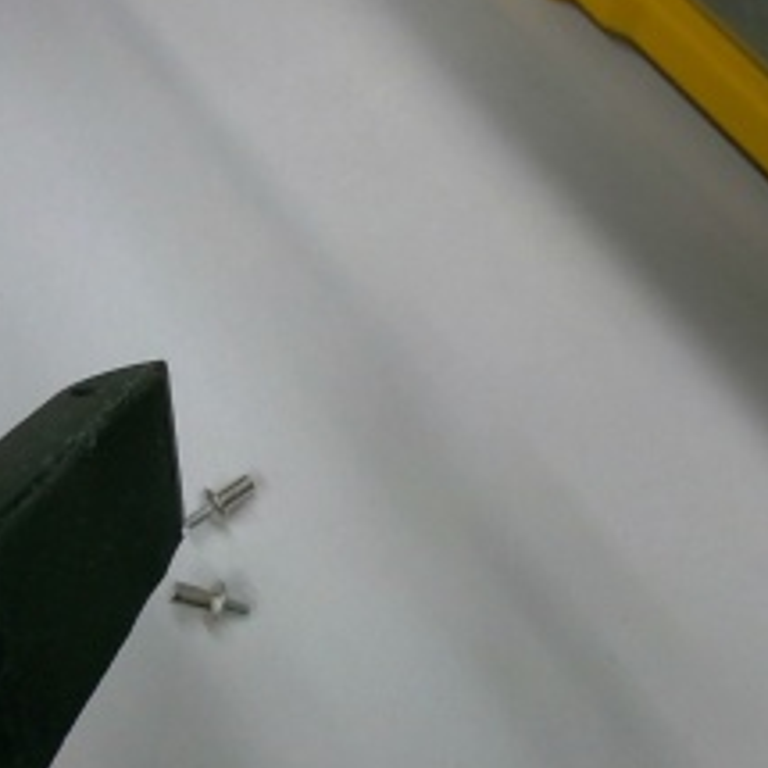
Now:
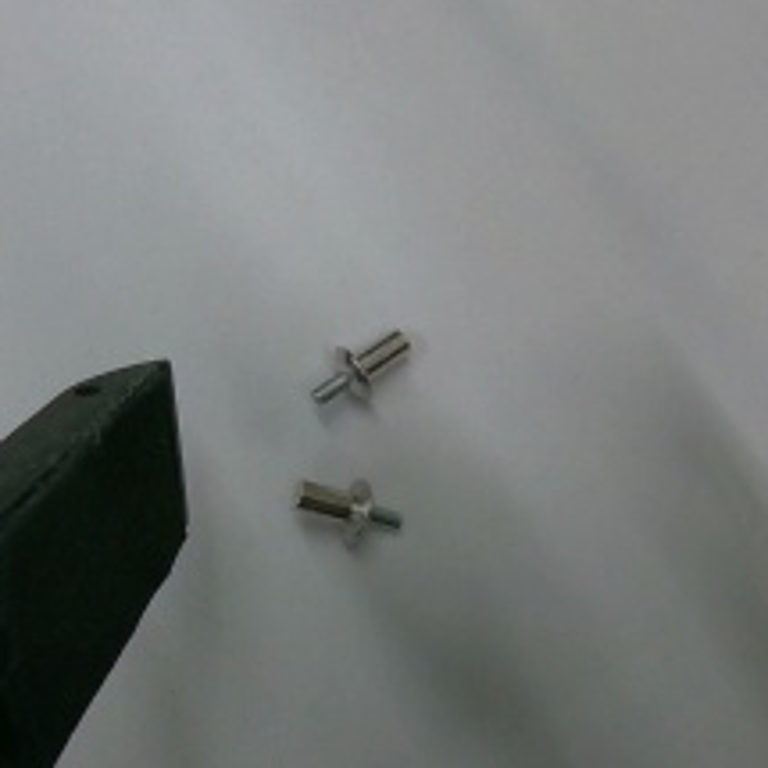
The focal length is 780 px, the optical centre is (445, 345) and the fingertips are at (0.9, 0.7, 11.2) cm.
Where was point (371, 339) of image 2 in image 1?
[227, 481]
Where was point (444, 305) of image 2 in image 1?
[284, 454]
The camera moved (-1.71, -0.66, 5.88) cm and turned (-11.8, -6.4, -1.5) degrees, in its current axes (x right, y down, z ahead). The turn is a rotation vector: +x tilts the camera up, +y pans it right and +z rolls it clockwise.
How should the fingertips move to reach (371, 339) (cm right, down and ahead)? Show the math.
Same point in image 1: (227, 481)
Lens distortion: small
Corrected for the turn = (227, 481) rotated by (11.8, 6.4, 1.5) degrees = (320, 313)
Shift in x = 320 - 371 = -51 px
Pixels from centre = 320 - 445 = -125 px
Depth = (focal length × move right - pixels from centre × move ahead) / shift = (780 × (-1.71) - (-125) × 5.88) / (-51) = (-1333.8 - (-735)) / (-51) = -598.8 / (-51) = 11.7 cm
Right of the camera = (x - centre x) × depth / focal length = (371 - 445) × 11.7 / 780 = -1.1 cm
Down from the camera = (y - centre y) × depth / focal length = (339 - 345) × 11.7 / 780 = -0.1 cm
From the fingertips = (right, down, depth) - fingertips = (-1.1, -0.1, 11.7) - (0.9, 0.7, 11.2) = (-2.0, -0.8, 0.5) cm
Would closing now pinch that exact spot? maybe
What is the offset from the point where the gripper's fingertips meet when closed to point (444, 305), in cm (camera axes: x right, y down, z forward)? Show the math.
Same point in image 1: (284, 454)
Lens distortion: small
Corrected for the turn = (284, 454) rotated by (11.8, 6.4, 1.5) degrees = (374, 289)
Shift in x = 374 - 444 = -70 px
Pixels from centre = 374 - 445 = -71 px
Depth = (focal length × move right - pixels from centre × move ahead) / shift = (780 × (-1.71) - (-71) × 5.88) / (-70) = (-1333.8 - (-417.48)) / (-70) = -916.32 / (-70) = 13.1 cm
Right of the camera = (x - centre x) × depth / focal length = (444 - 445) × 13.1 / 780 = 0.0 cm
Down from the camera = (y - centre y) × depth / focal length = (305 - 345) × 13.1 / 780 = -0.7 cm
From the fingertips = (right, down, depth) - fingertips = (0.0, -0.7, 13.1) - (0.9, 0.7, 11.2) = (-0.9, -1.4, 1.9) cm
Would closing now pinch that exact spot? no
